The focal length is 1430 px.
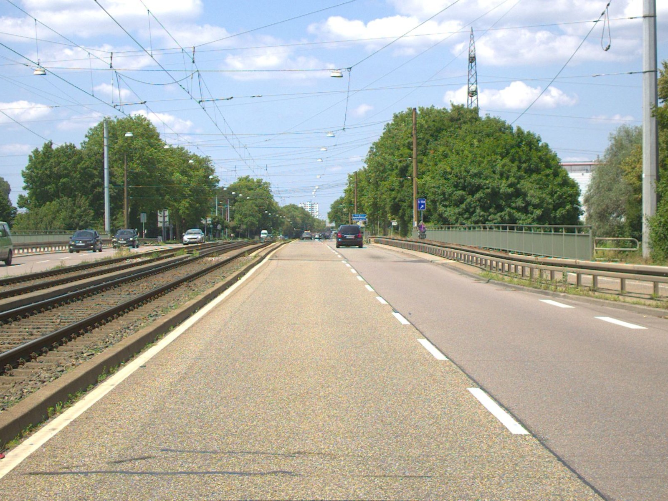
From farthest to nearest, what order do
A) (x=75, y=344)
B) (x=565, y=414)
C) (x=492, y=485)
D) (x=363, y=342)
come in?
(x=363, y=342) > (x=75, y=344) > (x=565, y=414) > (x=492, y=485)

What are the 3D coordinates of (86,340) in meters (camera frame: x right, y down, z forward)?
(-3.05, 1.10, 17.56)

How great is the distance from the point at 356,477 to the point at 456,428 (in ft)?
7.36

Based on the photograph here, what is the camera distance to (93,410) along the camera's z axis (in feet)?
37.1

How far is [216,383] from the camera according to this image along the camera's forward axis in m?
13.5

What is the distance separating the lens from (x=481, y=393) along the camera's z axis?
12.8 meters

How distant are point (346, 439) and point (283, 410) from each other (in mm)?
1683

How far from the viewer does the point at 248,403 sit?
11964 mm

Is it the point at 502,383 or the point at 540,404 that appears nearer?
the point at 540,404

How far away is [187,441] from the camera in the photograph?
32.2 feet

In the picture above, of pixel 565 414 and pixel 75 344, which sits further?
pixel 75 344

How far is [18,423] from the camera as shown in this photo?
31.7ft

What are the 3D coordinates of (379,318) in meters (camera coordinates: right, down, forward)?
(0.73, 1.09, 22.95)

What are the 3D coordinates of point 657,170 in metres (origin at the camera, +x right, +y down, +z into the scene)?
(9.62, -2.37, 42.71)

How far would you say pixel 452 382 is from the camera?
1386 centimetres

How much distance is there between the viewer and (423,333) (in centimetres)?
1983

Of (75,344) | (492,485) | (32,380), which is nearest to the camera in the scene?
(492,485)

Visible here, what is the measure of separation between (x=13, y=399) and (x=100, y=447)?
81.0 inches

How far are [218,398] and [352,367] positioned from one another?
10.2 ft

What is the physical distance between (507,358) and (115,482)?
8928 millimetres

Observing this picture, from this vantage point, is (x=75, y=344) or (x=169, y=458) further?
(x=75, y=344)

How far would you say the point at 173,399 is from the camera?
1218 centimetres

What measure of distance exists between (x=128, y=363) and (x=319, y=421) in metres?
4.43
